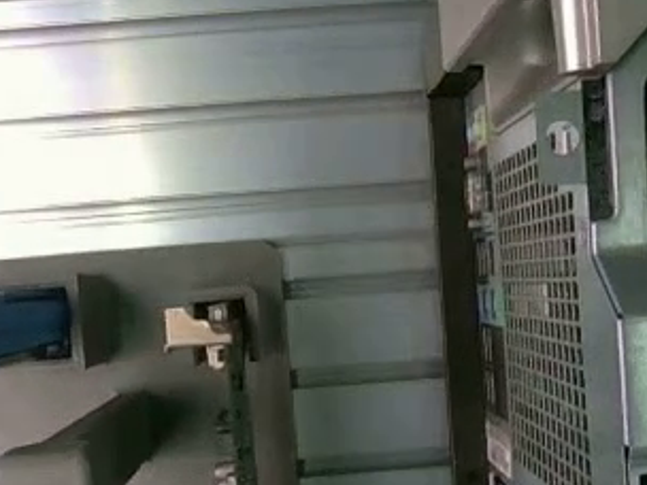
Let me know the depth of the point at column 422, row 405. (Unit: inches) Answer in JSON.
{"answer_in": 14.6}

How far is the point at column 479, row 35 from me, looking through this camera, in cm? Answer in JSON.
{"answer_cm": 27.8}

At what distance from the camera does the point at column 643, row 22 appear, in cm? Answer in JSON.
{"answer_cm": 21.2}

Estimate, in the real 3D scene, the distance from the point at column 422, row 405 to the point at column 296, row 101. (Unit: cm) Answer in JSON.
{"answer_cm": 14.5}

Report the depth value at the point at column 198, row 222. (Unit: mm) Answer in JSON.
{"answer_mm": 371}

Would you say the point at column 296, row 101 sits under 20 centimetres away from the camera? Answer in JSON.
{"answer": false}

